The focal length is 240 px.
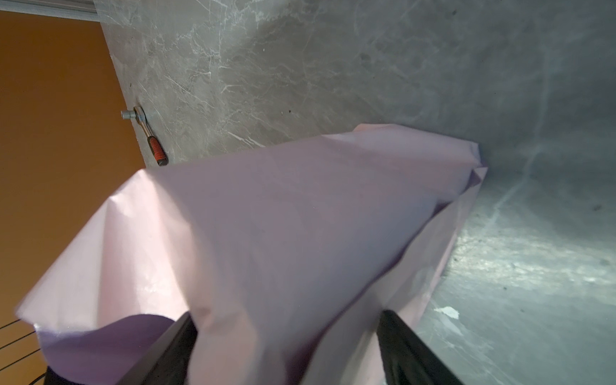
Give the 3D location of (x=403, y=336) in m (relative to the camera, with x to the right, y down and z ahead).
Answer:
(0.030, 0.043, 0.081)

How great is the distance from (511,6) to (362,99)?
7.3 centimetres

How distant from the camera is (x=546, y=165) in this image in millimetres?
113

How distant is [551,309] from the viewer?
12.7cm

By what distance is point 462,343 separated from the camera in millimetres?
160

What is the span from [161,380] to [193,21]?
317 millimetres

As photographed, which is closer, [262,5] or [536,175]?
[536,175]

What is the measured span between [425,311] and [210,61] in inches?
11.70

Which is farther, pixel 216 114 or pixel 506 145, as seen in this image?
pixel 216 114

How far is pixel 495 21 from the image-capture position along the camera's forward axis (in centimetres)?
10.9

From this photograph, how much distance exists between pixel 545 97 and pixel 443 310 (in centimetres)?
12.1

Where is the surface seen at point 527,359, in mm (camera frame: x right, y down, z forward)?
(115, 82, 140)

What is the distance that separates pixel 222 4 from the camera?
221mm

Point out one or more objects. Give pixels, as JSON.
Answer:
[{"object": "paper", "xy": [287, 219]}]

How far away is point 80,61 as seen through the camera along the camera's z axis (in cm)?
53.2

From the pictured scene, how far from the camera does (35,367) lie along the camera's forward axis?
471 mm

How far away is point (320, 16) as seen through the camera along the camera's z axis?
16.0 cm

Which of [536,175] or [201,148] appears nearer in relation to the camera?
[536,175]
